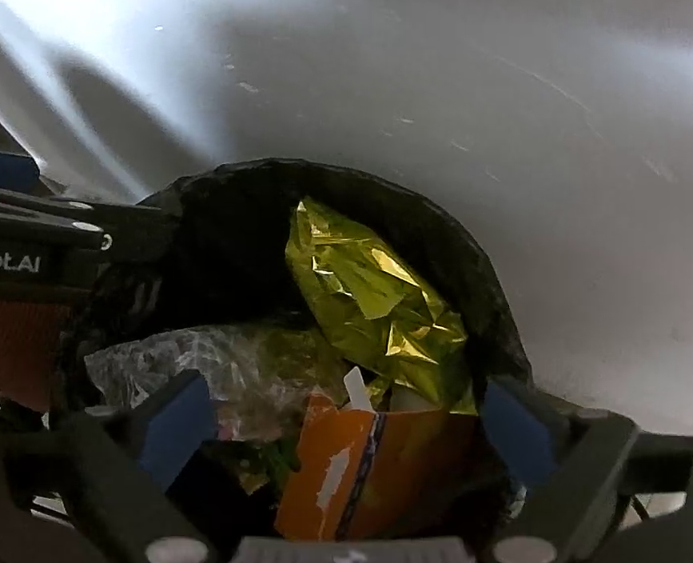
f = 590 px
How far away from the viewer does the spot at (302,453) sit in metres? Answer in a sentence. Its depth is about 0.373 m.
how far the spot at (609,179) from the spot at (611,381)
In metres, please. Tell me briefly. Estimated: 0.263 m.
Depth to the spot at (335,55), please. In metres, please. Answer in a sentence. I'd say 0.296 m.
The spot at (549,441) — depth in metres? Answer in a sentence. I'd say 0.100 m.
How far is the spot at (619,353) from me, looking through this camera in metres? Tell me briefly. Around 0.420 m.
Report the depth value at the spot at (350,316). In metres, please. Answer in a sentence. The camera is 0.348 m from the spot at (350,316).
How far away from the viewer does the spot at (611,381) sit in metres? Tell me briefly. Roughly 0.473 m from the viewpoint.
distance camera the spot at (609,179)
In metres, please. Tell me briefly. Maybe 0.271 m.
